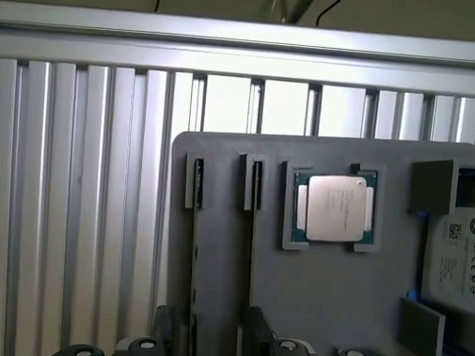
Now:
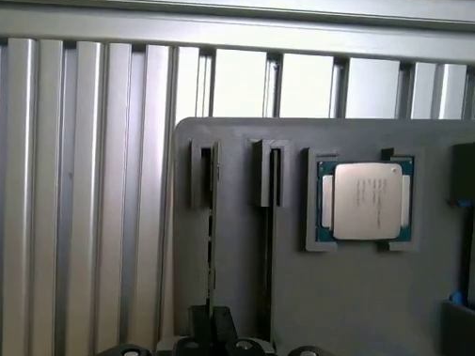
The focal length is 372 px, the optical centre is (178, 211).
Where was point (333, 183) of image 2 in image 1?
[307, 192]
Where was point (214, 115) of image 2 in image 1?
[206, 130]
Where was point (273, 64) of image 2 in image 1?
[257, 88]
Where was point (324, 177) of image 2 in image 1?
[300, 186]
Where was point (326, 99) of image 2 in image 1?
[302, 119]
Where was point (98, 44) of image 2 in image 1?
[106, 68]
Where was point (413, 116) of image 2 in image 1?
[377, 136]
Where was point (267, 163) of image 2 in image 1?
[250, 174]
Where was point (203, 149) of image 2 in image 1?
[197, 160]
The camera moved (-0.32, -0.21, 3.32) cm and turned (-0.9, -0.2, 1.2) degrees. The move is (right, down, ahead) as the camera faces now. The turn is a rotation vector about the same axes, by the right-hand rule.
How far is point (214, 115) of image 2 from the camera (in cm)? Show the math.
In image 1: (206, 130)
Lens distortion: small
Corrected for the turn = (206, 130) rotated by (0.9, 0.2, -1.2) degrees = (206, 123)
Disparity in x = 206 − 214 = -8 px, too small to triangulate
Estimated depth ≈ 21.6 cm
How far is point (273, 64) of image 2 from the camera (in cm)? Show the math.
In image 1: (257, 88)
Lens distortion: small
Corrected for the turn = (257, 88) rotated by (0.9, 0.2, -1.2) degrees = (256, 80)
Disparity in x = 256 − 273 = -17 px
Pixels from centre = 256 − 178 = 78 px
Depth = (focal length × move right − pixels from centre × move ahead) / disparity = (372 × (-0.32) − 78 × 3.32) / (-17) = (-119.04 − 258.96) / (-17) = -378 / (-17) = 22.2 cm
